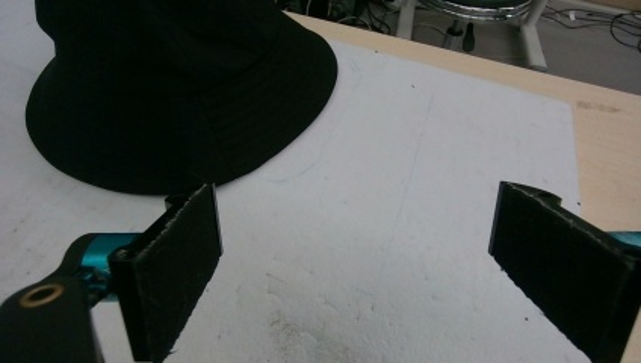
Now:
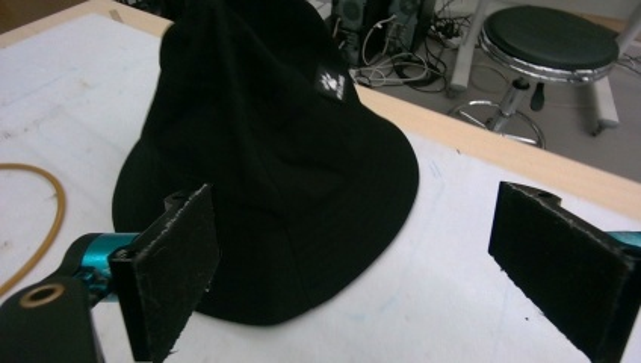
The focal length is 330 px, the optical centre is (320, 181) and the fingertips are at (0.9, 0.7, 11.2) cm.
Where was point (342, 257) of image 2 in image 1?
[261, 132]
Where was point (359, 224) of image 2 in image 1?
[276, 103]
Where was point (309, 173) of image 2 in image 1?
[220, 47]
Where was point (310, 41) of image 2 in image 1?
out of view
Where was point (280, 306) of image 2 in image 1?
[203, 173]
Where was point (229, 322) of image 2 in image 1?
[140, 195]
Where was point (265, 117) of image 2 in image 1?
out of view
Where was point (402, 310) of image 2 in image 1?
[323, 172]
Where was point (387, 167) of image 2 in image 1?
[304, 56]
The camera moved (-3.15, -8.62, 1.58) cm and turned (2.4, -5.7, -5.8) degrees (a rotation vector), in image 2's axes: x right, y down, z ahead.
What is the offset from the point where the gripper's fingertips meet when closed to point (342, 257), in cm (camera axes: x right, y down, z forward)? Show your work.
In image 1: (261, 132)
Lens distortion: small
Without the rotation = (261, 132) rotated by (-2.4, 5.7, 5.8) degrees = (299, 143)
Disparity in y = 143 - 257 = -114 px
Pixels from centre = 143 - 181 = -38 px
Depth = (focal length * move down - pixels from centre * move ahead) / disparity = (330 * (-8.62) - (-38) * 1.58) / (-114) = (-2844.6 - (-60.04)) / (-114) = -2784.56 / (-114) = 24.4 cm
Right of the camera = (x - centre x) * depth / focal length = (342 - 320) * 24.4 / 330 = 1.6 cm
Down from the camera = (y - centre y) * depth / focal length = (257 - 181) * 24.4 / 330 = 5.6 cm
Offset = (right, down, depth) - fingertips = (1.6, 5.6, 24.4) - (0.9, 0.7, 11.2) = (0.7, 4.9, 13.2) cm
Is that point where the fingertips would close? no
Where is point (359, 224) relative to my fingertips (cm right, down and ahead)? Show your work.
In image 1: (276, 103)
Lens distortion: small
Without the rotation = (276, 103) rotated by (-2.4, 5.7, 5.8) degrees = (317, 116)
Disparity in y = 116 - 224 = -108 px
Pixels from centre = 116 - 181 = -65 px
Depth = (focal length * move down - pixels from centre * move ahead) / disparity = (330 * (-8.62) - (-65) * 1.58) / (-108) = (-2844.6 - (-102.7)) / (-108) = -2741.9 / (-108) = 25.4 cm
Right of the camera = (x - centre x) * depth / focal length = (359 - 320) * 25.4 / 330 = 3.0 cm
Down from the camera = (y - centre y) * depth / focal length = (224 - 181) * 25.4 / 330 = 3.3 cm
Offset = (right, down, depth) - fingertips = (3.0, 3.3, 25.4) - (0.9, 0.7, 11.2) = (2.1, 2.6, 14.2) cm
Is that point where the fingertips would close? no
